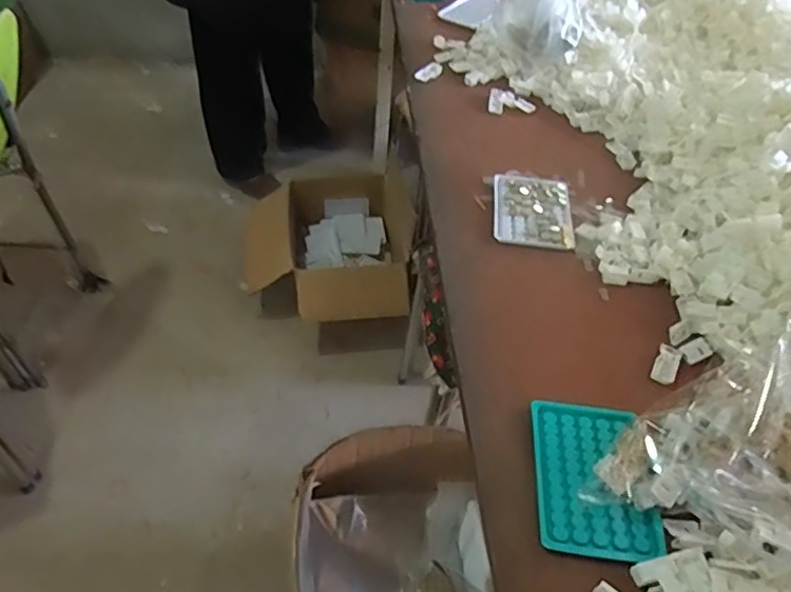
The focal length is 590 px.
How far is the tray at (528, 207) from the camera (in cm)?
73.1
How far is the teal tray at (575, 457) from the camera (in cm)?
48.7
